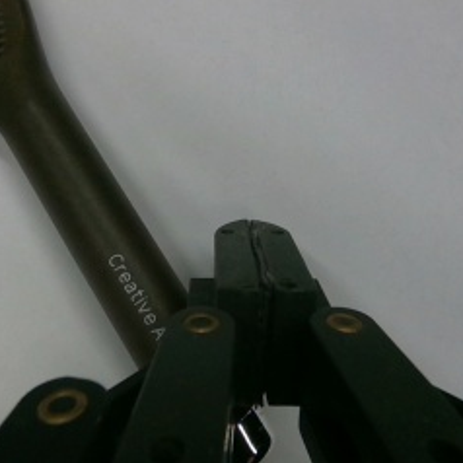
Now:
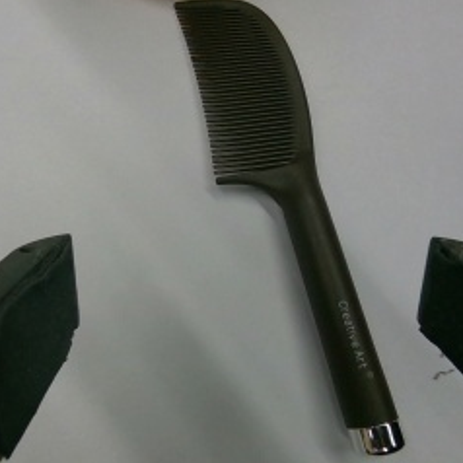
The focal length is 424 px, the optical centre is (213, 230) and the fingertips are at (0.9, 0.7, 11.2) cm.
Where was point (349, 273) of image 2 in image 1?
[128, 204]
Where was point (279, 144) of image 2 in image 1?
out of view
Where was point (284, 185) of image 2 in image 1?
out of view
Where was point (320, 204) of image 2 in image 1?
[56, 109]
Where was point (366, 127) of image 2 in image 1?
out of view
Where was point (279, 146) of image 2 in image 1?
out of view
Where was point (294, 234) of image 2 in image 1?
[28, 167]
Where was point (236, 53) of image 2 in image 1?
out of view
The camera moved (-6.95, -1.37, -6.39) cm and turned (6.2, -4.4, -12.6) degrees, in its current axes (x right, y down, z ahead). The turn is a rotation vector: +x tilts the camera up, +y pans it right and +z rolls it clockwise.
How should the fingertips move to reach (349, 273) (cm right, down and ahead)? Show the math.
In image 1: (128, 204)
Lens distortion: small
Without the rotation = (128, 204) rotated by (-6.2, 4.4, 12.6) degrees = (164, 235)
Parallax in x = 164 - 349 = -185 px
Pixels from centre = 164 - 213 = -49 px
Depth = (focal length · move right - pixels from centre · move ahead) / parallax = (424 · (-6.95) - (-49) · (-6.39)) / (-185) = (-2946.8 - 313.11) / (-185) = -3259.91 / (-185) = 17.6 cm
Right of the camera = (x - centre x) · depth / focal length = (349 - 213) · 17.6 / 424 = 5.6 cm
Down from the camera = (y - centre y) · depth / focal length = (273 - 230) · 17.6 / 424 = 1.8 cm
From the fingertips = (right, down, depth) - fingertips = (5.6, 1.8, 17.6) - (0.9, 0.7, 11.2) = (4.7, 1.1, 6.4) cm
Between the fingers? no
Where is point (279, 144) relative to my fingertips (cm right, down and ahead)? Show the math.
In image 1: out of view, so can't triangulate
Depth by eye ≈ 18.9 cm
Right of the camera = (x - centre x) · depth / focal length = (279 - 213) · 18.9 / 424 = 2.9 cm
Down from the camera = (y - centre y) · depth / focal length = (144 - 230) · 18.9 / 424 = -3.8 cm
From the fingertips = (right, down, depth) - fingertips = (2.9, -3.8, 18.9) - (0.9, 0.7, 11.2) = (2.0, -4.5, 7.7) cm
Between the fingers? no
